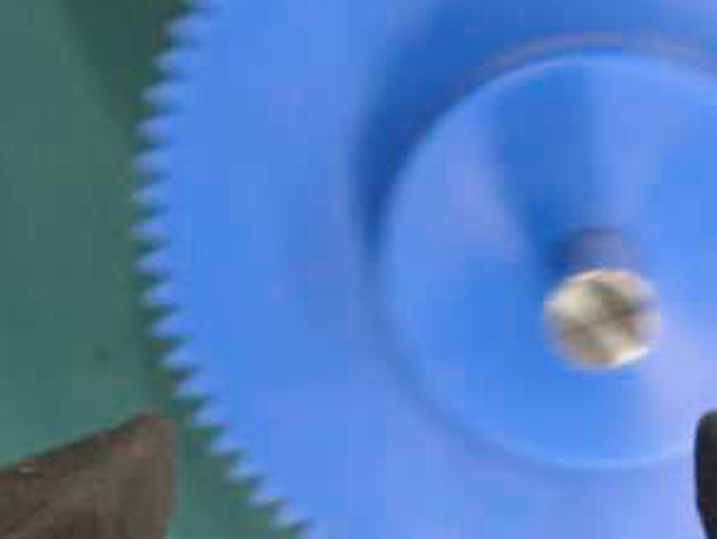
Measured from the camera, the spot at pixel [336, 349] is 20.6 cm away.
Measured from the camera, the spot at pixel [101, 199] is 25.3 cm away.
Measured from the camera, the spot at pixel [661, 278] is 18.9 cm away.
